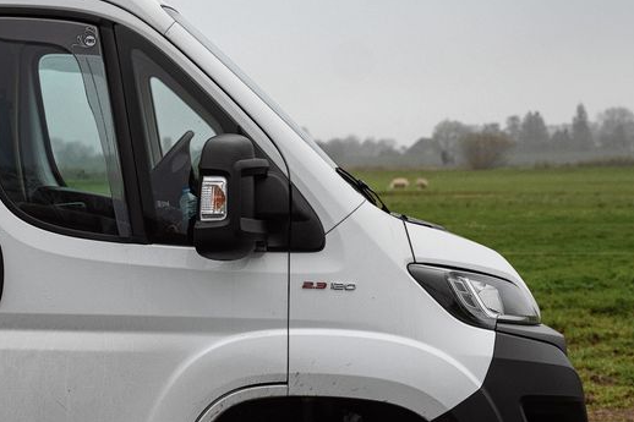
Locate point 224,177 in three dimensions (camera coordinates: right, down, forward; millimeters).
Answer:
(-314, -112, 4297)

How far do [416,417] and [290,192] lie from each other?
0.94 meters

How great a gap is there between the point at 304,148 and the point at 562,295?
14.9 metres

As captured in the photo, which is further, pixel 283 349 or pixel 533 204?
pixel 533 204

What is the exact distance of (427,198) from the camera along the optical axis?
232 feet

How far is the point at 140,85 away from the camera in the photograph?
456 cm

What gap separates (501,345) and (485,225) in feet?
120

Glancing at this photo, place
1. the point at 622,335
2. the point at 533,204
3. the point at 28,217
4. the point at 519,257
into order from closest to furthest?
the point at 28,217 < the point at 622,335 < the point at 519,257 < the point at 533,204

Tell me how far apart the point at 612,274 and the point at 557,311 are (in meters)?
4.98

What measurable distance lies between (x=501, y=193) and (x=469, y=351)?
2865 inches

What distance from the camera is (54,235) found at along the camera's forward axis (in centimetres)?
446

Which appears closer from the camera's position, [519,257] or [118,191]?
[118,191]

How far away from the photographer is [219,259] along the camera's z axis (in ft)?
14.7

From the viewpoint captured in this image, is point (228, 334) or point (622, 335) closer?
point (228, 334)

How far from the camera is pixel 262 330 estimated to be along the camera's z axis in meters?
4.55

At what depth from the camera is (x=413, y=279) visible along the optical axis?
15.2 ft

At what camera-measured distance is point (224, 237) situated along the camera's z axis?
438 centimetres

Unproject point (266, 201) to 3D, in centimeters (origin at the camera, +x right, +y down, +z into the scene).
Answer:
(-18, -3, 447)

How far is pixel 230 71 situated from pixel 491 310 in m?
1.30

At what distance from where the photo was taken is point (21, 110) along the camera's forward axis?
451 cm

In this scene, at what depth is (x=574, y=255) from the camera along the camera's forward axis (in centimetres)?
2778

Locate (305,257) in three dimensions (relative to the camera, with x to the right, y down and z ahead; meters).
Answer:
(-0.04, 0.17, 4.58)

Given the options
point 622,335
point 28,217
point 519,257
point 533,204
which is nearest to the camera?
point 28,217
